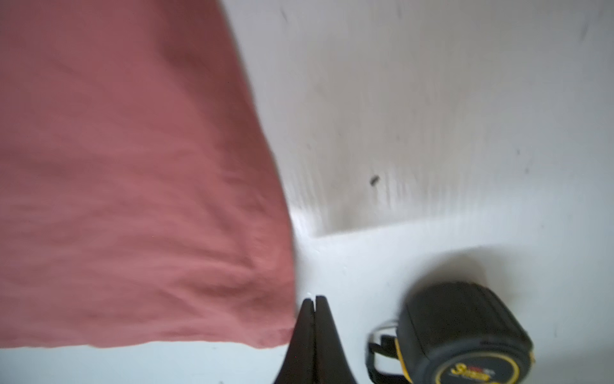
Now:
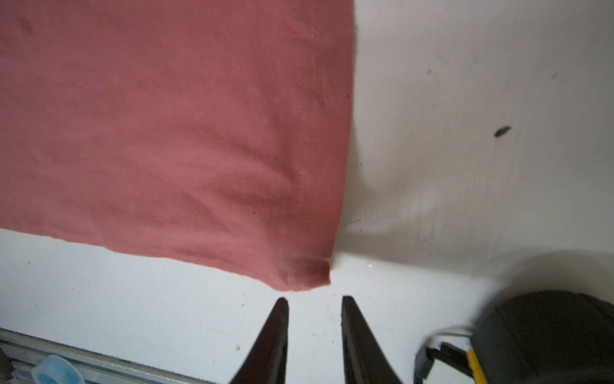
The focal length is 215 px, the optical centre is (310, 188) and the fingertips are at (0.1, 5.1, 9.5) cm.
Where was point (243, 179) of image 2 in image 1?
[210, 272]
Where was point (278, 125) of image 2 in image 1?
[230, 232]
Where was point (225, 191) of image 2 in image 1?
[196, 285]
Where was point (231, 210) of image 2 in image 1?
[204, 302]
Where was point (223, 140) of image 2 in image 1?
[185, 247]
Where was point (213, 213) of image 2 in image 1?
[189, 304]
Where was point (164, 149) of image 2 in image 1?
[132, 259]
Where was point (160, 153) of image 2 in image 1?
[129, 263]
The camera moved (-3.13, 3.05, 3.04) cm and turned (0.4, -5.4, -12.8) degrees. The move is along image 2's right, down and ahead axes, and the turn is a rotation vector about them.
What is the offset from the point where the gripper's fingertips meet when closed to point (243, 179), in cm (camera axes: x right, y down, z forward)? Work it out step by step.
In image 1: (210, 272)
Lens distortion: small, but non-square pixels can throw off triangulation
Depth by eye: about 10.0 cm
Right of the camera = (x - centre x) * depth / focal length = (243 - 310) * 10.0 / 215 = -3.1 cm
Down from the camera = (y - centre y) * depth / focal length = (179 - 188) * 10.0 / 215 = -0.4 cm
Offset = (right, down, depth) - fingertips = (-3.1, -0.4, 10.0) - (0.1, 5.1, 9.5) = (-3.2, -5.5, 0.5) cm
Between the fingers? no
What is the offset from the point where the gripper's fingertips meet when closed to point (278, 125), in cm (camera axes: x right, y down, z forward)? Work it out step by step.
In image 1: (230, 232)
Lens distortion: small, but non-square pixels can throw off triangulation
Depth by eye: about 9.1 cm
Right of the camera: about -1.3 cm
Down from the camera: about -2.5 cm
Offset = (right, down, depth) - fingertips = (-1.3, -2.5, 9.1) - (0.1, 5.1, 9.5) = (-1.4, -7.6, -0.4) cm
Between the fingers? no
